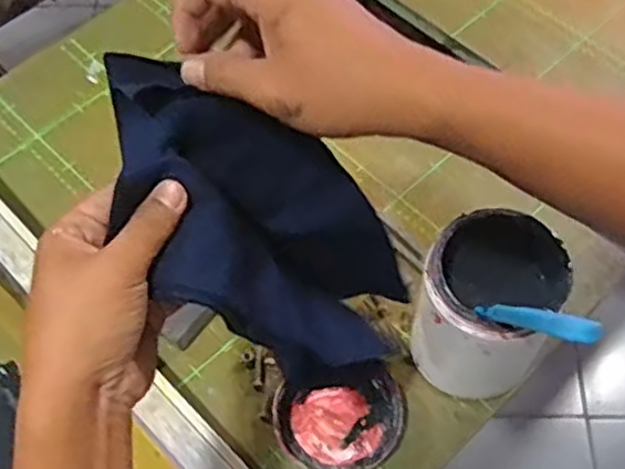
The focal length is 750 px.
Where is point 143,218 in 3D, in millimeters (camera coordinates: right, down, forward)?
(-79, -6, 351)

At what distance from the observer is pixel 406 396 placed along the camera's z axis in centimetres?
60.8

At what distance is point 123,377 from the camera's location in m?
0.348

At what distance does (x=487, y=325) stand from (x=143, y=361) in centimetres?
24.0

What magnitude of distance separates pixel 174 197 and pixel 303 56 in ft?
0.291

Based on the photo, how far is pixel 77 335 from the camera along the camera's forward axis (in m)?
0.328

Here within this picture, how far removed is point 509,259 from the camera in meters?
0.559

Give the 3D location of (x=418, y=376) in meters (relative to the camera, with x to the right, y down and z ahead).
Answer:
(0.089, 0.121, 0.614)

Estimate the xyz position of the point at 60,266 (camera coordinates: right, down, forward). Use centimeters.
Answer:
(-11.7, 1.6, 34.8)

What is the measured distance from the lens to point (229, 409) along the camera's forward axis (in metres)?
0.616

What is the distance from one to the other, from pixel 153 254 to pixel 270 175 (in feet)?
0.324

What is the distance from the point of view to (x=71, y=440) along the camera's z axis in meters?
0.324

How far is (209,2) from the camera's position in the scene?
37.3cm

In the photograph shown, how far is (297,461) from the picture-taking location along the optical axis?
57.8cm

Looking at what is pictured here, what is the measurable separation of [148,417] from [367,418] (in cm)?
17.2

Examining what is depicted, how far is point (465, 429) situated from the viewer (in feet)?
1.951
